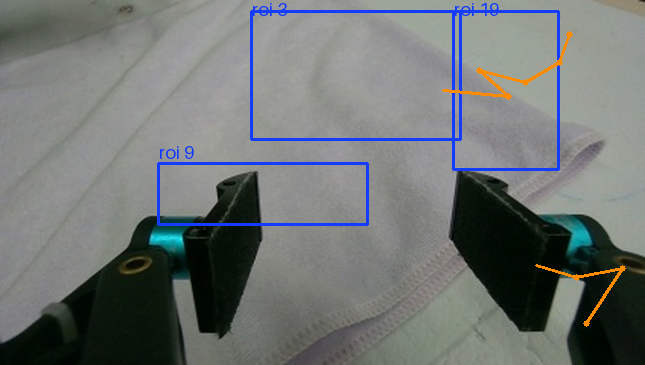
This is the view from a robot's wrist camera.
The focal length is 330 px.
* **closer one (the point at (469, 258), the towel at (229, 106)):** point at (469, 258)
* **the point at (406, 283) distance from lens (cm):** 15
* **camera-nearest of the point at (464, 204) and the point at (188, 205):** point at (464, 204)
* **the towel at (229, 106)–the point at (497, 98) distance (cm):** 18
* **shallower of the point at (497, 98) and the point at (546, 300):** point at (546, 300)
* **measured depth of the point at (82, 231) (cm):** 18
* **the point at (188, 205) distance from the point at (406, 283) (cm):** 12
